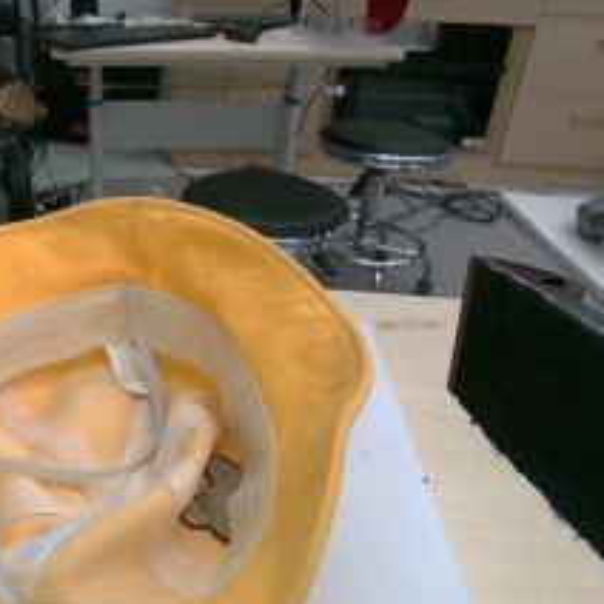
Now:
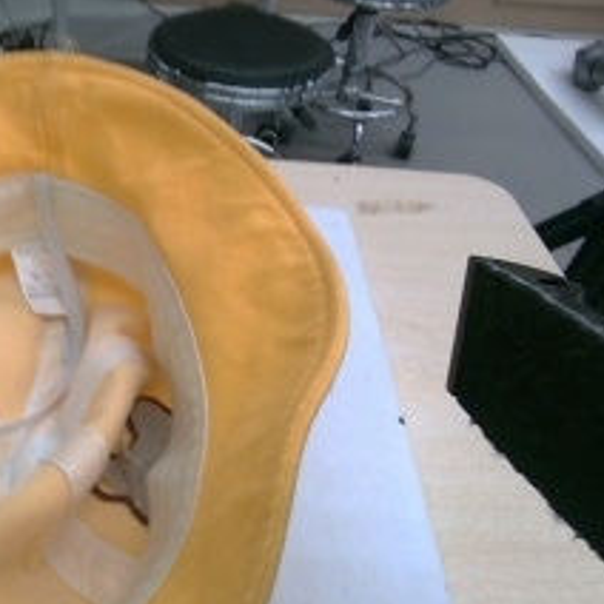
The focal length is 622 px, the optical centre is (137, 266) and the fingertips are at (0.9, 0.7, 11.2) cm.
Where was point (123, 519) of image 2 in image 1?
[207, 541]
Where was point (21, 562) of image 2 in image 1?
[135, 562]
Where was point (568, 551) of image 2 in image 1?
[578, 591]
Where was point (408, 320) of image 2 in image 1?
[427, 412]
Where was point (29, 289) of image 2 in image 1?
[121, 374]
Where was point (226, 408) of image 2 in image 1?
[287, 437]
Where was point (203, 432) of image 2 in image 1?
[271, 457]
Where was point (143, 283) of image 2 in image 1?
[213, 364]
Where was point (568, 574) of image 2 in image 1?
out of view
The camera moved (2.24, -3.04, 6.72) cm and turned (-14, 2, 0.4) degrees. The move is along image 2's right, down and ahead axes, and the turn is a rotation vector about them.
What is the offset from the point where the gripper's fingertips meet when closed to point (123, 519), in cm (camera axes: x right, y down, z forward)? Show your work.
Match in image 1: (207, 541)
Lens distortion: small
Corrected for the turn = (207, 541) rotated by (14, -2, -0.4) degrees = (182, 373)
Parallax in y = 373 - 519 = -146 px
Pixels from centre = 373 - 266 = 107 px
Depth = (focal length × move down - pixels from centre × move ahead) / parallax = (622 × (-3.04) - 107 × 6.72) / (-146) = (-1890.88 - 719.04) / (-146) = -2609.92 / (-146) = 17.9 cm
Right of the camera = (x - centre x) × depth / focal length = (123 - 137) × 17.9 / 622 = -0.4 cm
Down from the camera = (y - centre y) × depth / focal length = (519 - 266) × 17.9 / 622 = 7.3 cm
Offset = (right, down, depth) - fingertips = (-0.4, 7.3, 17.9) - (0.9, 0.7, 11.2) = (-1.3, 6.6, 6.7) cm
Between the fingers? no
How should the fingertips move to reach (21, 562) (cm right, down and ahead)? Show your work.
Match in image 1: (135, 562)
Lens distortion: small
Corrected for the turn = (135, 562) rotated by (14, -2, -0.4) degrees = (116, 392)
Parallax in y = 392 - 562 = -170 px
Pixels from centre = 392 - 266 = 126 px
Depth = (focal length × move down - pixels from centre × move ahead) / parallax = (622 × (-3.04) - 126 × 6.72) / (-170) = (-1890.88 - 846.72) / (-170) = -2737.6 / (-170) = 16.1 cm
Right of the camera = (x - centre x) × depth / focal length = (21 - 137) × 16.1 / 622 = -3.0 cm
Down from the camera = (y - centre y) × depth / focal length = (562 - 266) × 16.1 / 622 = 7.7 cm
Offset = (right, down, depth) - fingertips = (-3.0, 7.7, 16.1) - (0.9, 0.7, 11.2) = (-3.9, 7.0, 4.9) cm
Between the fingers? no
